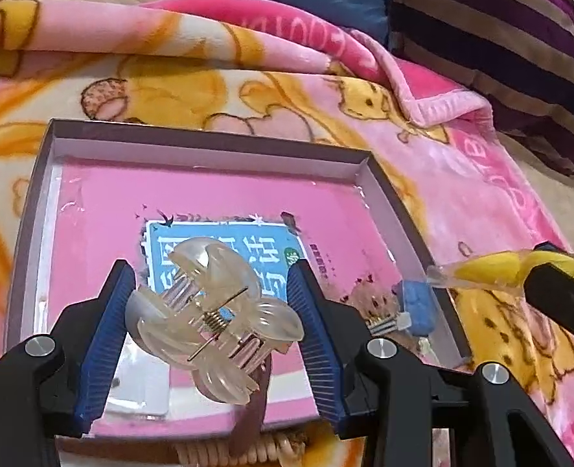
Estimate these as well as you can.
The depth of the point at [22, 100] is 29.9 cm.
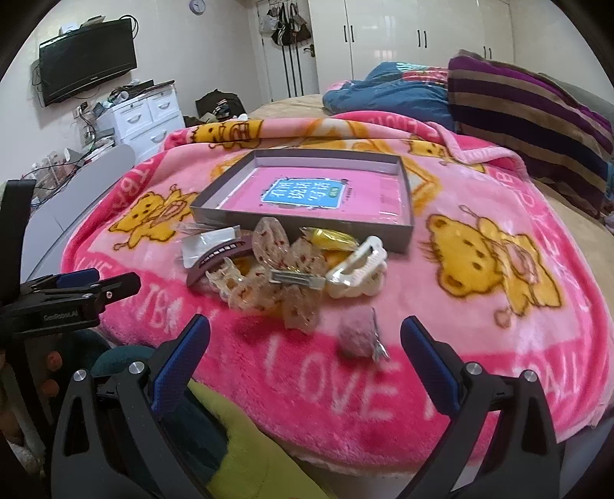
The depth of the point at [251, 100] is 268.8 cm.
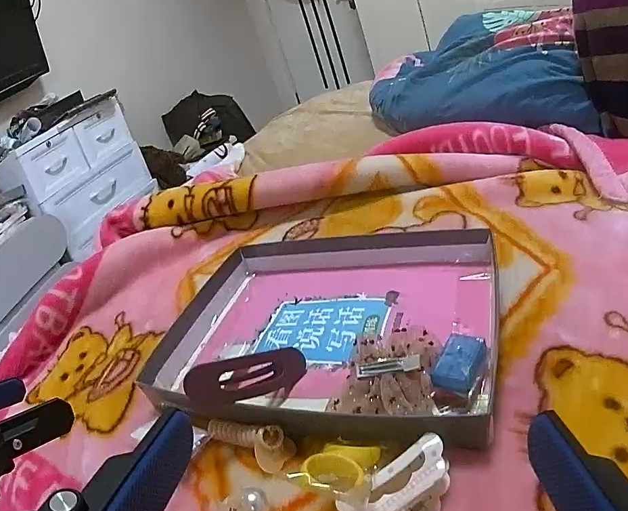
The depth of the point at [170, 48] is 227.1 cm.
